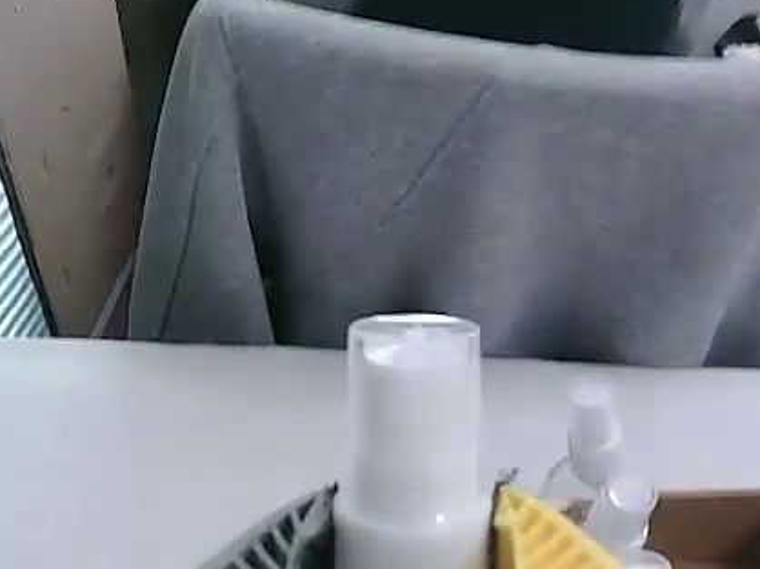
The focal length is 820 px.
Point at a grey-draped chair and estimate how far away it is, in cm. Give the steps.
Location: (570, 173)
Opposite edges: (523, 357), (549, 47)
Size in pixels = sqrt((549 - 523)^2 + (357 - 47)^2) = 311 px
Real size ≈ 21.3 cm
Depth = focal length * real size / size in pixels = 820 * 21.3 / 311 = 56.2 cm
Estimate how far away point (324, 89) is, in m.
0.519
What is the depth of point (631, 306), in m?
0.597
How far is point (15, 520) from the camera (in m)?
0.445
